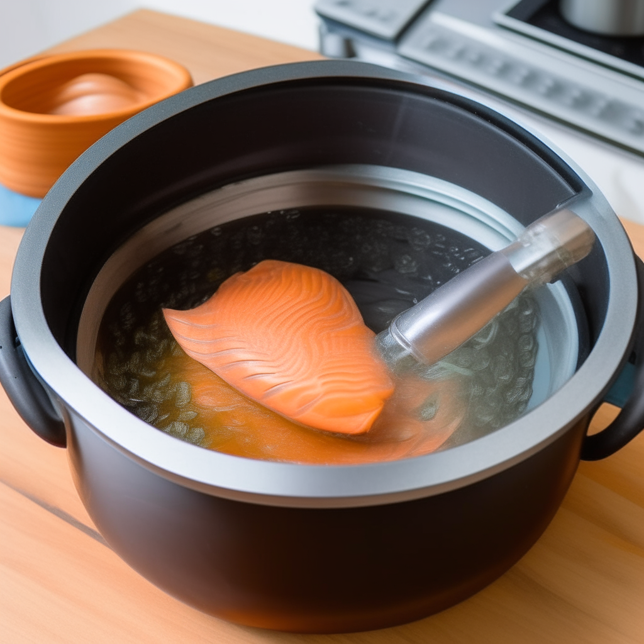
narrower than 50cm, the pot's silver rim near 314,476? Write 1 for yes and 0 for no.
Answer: 1
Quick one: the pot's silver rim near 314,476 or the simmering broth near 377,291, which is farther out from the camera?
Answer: the simmering broth
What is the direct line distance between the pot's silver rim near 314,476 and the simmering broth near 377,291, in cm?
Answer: 20.8cm
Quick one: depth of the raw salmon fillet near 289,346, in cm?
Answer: 58.9cm
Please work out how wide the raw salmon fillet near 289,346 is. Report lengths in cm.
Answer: 7.1cm
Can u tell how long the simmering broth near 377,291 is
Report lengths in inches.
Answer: 8.6in
